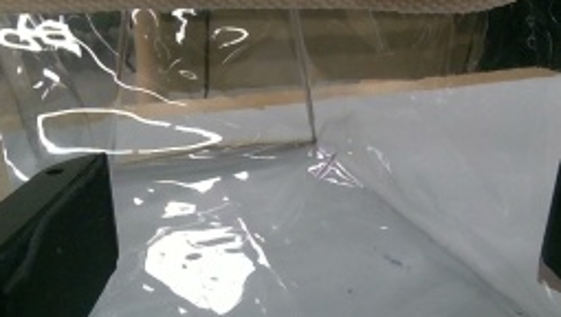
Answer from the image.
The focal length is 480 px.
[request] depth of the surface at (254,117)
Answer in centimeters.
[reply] 44.5 centimeters
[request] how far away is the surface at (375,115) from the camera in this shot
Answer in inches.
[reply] 18.4 inches
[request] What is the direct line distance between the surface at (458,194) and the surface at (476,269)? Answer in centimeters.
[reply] 9.1 centimeters
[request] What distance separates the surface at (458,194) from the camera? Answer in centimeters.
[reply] 33.8 centimeters
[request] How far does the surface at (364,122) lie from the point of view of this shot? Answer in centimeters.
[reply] 45.2 centimeters
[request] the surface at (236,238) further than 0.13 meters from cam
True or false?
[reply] True
